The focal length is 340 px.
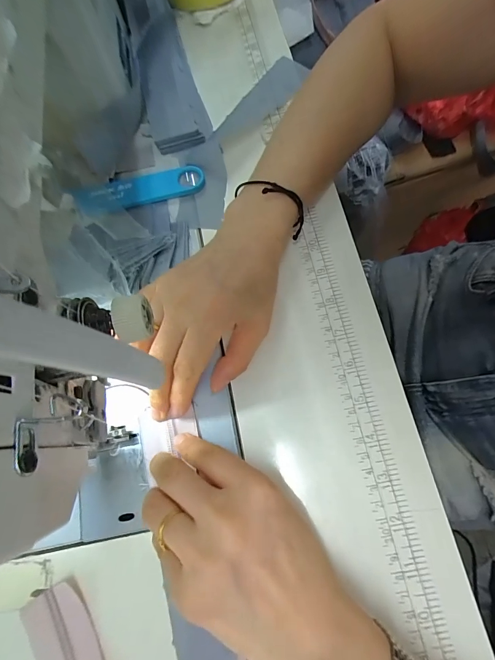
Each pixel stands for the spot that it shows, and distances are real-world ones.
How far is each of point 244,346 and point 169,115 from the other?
0.237m

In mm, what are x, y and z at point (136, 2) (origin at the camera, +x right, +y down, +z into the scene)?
(-108, -316, 332)

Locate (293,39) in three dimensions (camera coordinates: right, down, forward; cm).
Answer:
(6.3, -40.1, 47.5)

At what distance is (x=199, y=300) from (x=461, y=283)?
0.362m

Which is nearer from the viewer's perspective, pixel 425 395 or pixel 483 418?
pixel 483 418

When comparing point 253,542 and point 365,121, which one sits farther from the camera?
point 365,121

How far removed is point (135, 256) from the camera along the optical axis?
0.909ft

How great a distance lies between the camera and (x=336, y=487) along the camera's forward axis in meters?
0.232

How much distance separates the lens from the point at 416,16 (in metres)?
0.253

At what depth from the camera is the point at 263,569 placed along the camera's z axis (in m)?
0.165

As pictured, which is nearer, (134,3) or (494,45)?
(494,45)

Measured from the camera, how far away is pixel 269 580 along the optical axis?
165mm

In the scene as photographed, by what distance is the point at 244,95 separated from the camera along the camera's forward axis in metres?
0.330

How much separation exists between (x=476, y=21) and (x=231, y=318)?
26.2 cm

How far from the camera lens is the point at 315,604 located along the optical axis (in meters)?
0.168

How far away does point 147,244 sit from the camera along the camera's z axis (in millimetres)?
276

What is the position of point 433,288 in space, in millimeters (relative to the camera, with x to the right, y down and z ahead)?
(248, -55, 458)

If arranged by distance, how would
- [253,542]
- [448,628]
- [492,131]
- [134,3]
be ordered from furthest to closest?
[492,131] → [134,3] → [448,628] → [253,542]

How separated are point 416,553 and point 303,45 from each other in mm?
611

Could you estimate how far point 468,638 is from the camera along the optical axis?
20.4cm

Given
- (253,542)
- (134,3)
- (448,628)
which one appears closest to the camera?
(253,542)

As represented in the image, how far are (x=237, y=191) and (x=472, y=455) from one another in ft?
1.315

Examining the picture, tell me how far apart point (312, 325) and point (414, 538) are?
6.07 inches
